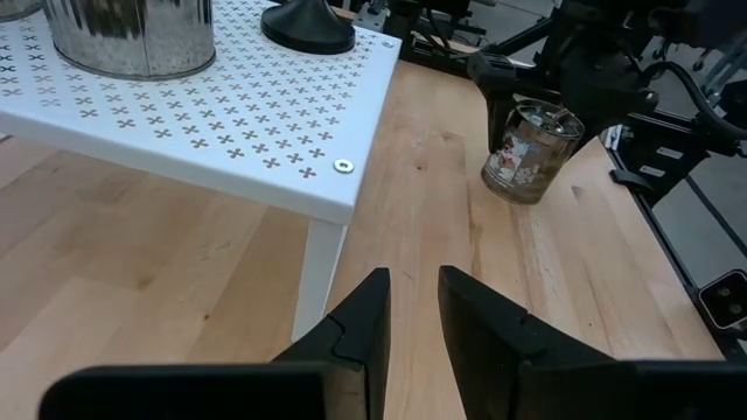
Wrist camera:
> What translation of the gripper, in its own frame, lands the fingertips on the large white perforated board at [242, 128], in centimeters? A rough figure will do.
left 7 / up 3 / forward 8
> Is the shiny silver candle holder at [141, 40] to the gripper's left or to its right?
left
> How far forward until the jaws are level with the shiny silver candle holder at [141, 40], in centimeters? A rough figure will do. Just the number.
10
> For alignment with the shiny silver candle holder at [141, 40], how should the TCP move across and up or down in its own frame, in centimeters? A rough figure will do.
left 12 / up 7
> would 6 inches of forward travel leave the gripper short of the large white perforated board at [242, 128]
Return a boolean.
False
